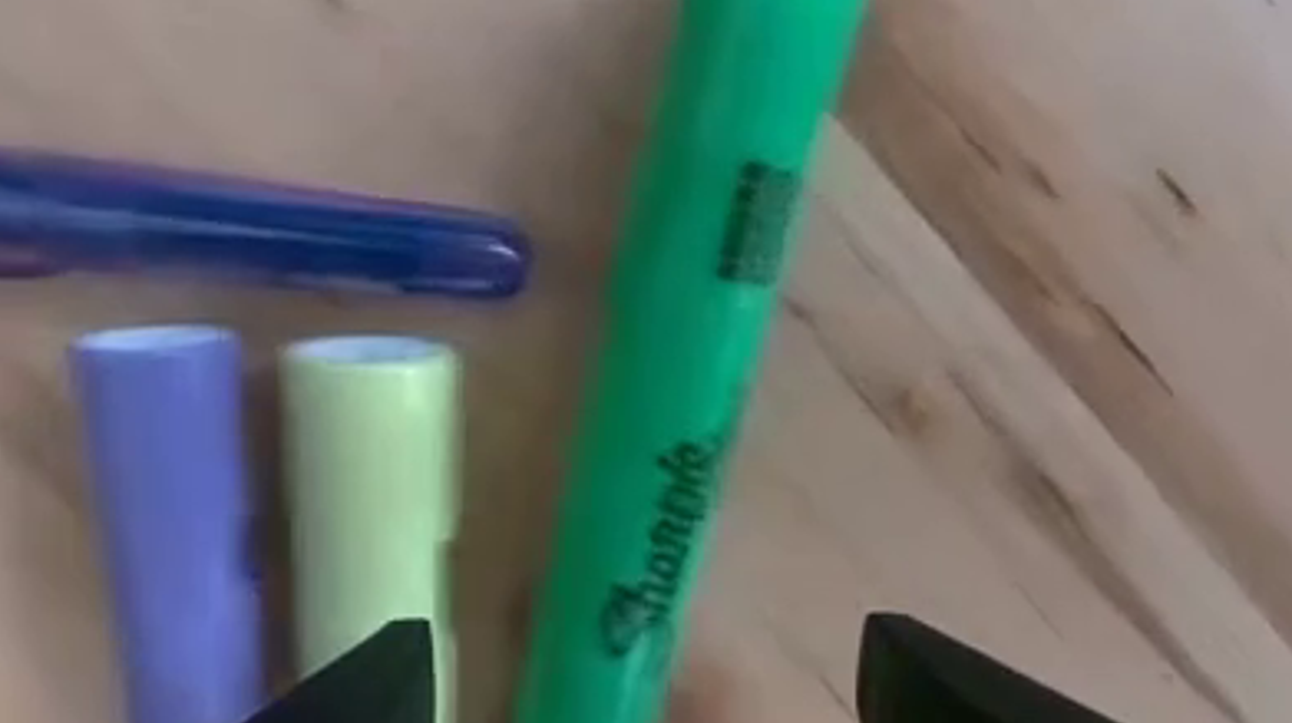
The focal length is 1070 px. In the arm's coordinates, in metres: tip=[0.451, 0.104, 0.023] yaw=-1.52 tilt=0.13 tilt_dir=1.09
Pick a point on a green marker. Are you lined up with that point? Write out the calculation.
Green marker: at (662, 447)
Where the gripper would land: (663, 614)
Error right in the image ≈ -0.001 m
Error up in the image ≈ 0.019 m
Image right, in the arm's axes = (cos(yaw), sin(yaw)) = (cos(-1.52), sin(-1.52)) = (0.051, -0.999)
Image up, in the arm's axes = (-sin(yaw), cos(yaw)) = (0.999, 0.051)
Move = error right · image right + error up · image up = -0.001 · (0.051, -0.999) + 0.019 · (0.999, 0.051) = (0.019, 0.002) m
New position = tip + move = (0.451, 0.104) + (0.019, 0.002) = (0.470, 0.106) m
Distance to move = √(0.019² + 0.002²) = 0.019 m
Lined up (within 0.02 m)? 0.019 < 0.02, so yes
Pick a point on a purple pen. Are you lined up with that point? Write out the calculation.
Purple pen: at (110, 219)
Where the gripper would land: (663, 614)
Error right in the image ≈ -0.061 m
Error up in the image ≈ 0.042 m
Image right, in the arm's axes = (cos(yaw), sin(yaw)) = (cos(-1.52), sin(-1.52)) = (0.051, -0.999)
Image up, in the arm's axes = (-sin(yaw), cos(yaw)) = (0.999, 0.051)
Move = error right · image right + error up · image up = -0.061 · (0.051, -0.999) + 0.042 · (0.999, 0.051) = (0.039, 0.063) m
New position = tip + move = (0.451, 0.104) + (0.039, 0.063) = (0.490, 0.167) m
Distance to move = √(0.039² + 0.063²) = 0.074 m
Lined up (within 0.02 m)? 0.074 ≥ 0.02, so no
